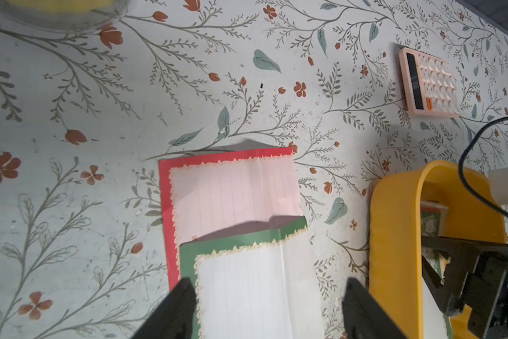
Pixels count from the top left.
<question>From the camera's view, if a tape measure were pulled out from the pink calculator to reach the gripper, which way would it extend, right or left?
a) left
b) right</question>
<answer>a) left</answer>
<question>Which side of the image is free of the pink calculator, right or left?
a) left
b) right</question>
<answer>a) left</answer>
